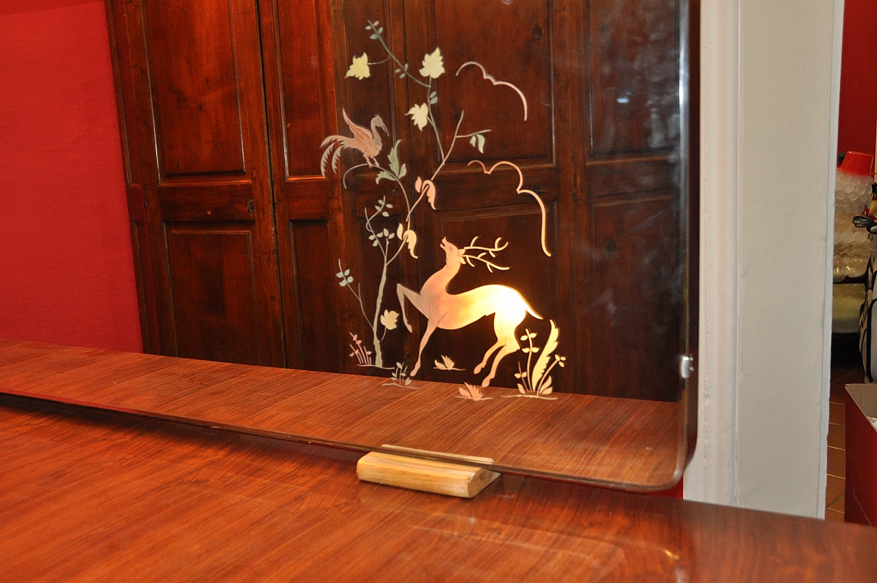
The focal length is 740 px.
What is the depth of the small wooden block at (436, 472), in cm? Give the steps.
Edge pixels: (356, 464), (488, 484)
Physical size ≈ 13.7 cm
Size in the image = √((488 - 356)² + (484 - 464)²) = 134 px
Depth = focal length × physical size / size in the image = 740 × 13.7 / 134 = 75.7 cm
